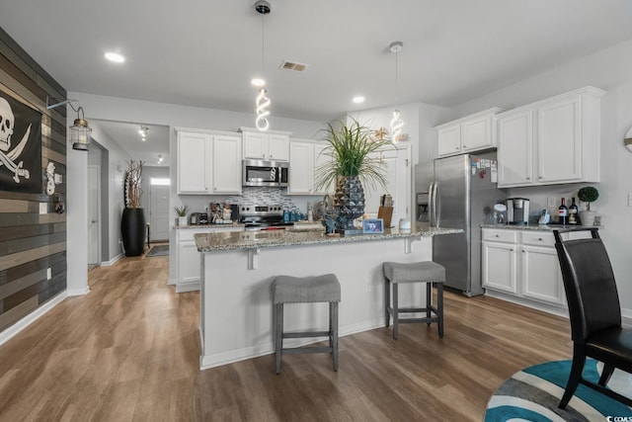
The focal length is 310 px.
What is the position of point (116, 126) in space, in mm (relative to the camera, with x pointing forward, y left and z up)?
(5438, 3539, 1486)

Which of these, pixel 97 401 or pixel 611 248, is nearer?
pixel 97 401

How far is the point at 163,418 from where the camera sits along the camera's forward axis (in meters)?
1.66

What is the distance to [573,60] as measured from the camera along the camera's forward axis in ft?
11.3

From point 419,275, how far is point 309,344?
42.2 inches

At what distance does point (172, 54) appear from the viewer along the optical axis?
125 inches

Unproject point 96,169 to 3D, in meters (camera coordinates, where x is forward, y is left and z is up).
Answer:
(6.06, 4.34, 0.82)

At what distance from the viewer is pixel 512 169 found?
3.83 m

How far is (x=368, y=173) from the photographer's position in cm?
271

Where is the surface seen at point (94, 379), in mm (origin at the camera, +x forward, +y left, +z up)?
(2035, 1469, -1119)

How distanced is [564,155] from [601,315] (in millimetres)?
2366

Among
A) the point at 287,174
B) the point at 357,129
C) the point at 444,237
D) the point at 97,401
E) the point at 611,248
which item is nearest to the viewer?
the point at 97,401

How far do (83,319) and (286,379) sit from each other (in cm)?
247

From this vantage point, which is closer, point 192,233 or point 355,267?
point 355,267

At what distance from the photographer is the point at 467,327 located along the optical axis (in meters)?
2.86

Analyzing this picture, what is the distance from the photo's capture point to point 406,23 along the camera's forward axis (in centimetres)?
267

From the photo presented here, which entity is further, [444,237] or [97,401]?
[444,237]

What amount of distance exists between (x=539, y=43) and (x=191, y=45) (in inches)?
135

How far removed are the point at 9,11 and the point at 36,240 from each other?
2111 millimetres

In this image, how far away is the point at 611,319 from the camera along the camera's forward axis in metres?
1.65

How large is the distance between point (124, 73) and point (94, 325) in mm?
2771

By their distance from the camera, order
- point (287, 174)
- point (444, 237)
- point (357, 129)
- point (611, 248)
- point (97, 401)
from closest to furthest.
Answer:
point (97, 401) < point (357, 129) < point (611, 248) < point (444, 237) < point (287, 174)

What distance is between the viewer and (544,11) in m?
2.52
